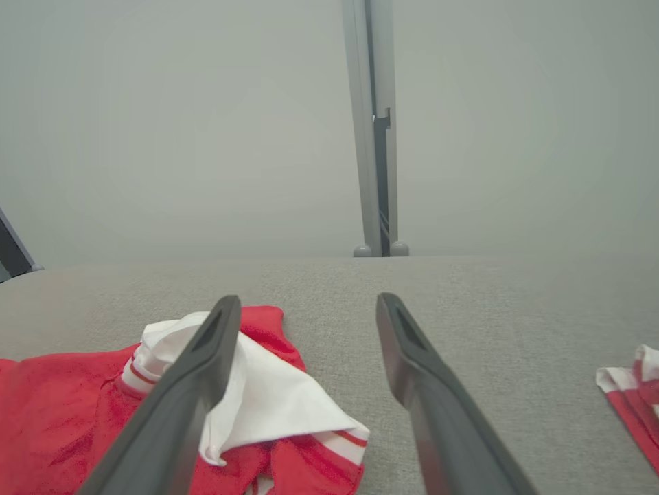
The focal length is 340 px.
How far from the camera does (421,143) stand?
0.62 m

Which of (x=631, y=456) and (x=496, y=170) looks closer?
(x=631, y=456)

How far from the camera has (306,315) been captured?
33.0cm

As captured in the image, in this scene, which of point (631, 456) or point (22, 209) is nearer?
point (631, 456)

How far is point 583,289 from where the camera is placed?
1.079ft

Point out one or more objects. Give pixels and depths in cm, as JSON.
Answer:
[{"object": "garment", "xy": [71, 413], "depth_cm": 20.2}]

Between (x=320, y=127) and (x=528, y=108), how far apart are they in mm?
339

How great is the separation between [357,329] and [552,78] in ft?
1.68

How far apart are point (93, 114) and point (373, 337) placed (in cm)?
74.1

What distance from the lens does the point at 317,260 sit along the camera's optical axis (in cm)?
45.2

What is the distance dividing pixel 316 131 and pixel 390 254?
0.972 ft

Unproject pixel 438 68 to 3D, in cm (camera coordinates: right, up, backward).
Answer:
(17.4, 28.7, -55.7)

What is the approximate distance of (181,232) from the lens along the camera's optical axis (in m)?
0.78

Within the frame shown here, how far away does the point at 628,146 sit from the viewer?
558mm

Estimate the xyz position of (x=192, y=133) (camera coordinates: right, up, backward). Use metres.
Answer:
(-0.275, 0.228, -0.665)

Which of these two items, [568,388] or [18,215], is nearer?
[568,388]

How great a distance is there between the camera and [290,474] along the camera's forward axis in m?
0.17

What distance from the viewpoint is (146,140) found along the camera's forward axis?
2.246ft
